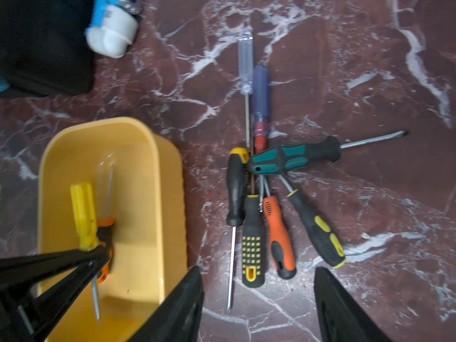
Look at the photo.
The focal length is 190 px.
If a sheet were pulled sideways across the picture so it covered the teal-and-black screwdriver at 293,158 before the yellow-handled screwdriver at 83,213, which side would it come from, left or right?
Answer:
right
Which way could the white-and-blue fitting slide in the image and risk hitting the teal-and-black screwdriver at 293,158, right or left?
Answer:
right
